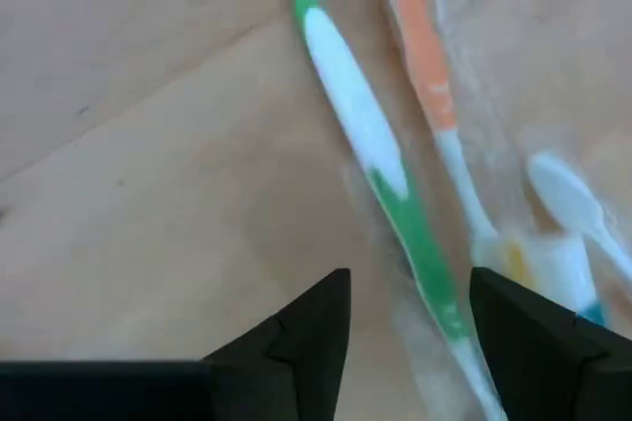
Along the approach axis only, how far from the fingertips to the orange toothbrush seen at (432, 87)? The orange toothbrush seen at (432, 87): 3.6 cm.
Point to a green-and-white toothbrush. (373, 176)
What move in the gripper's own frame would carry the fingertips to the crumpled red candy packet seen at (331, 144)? I can't spot any crumpled red candy packet.
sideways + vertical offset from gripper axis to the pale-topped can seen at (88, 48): This image doesn't seem to have a pale-topped can in it.
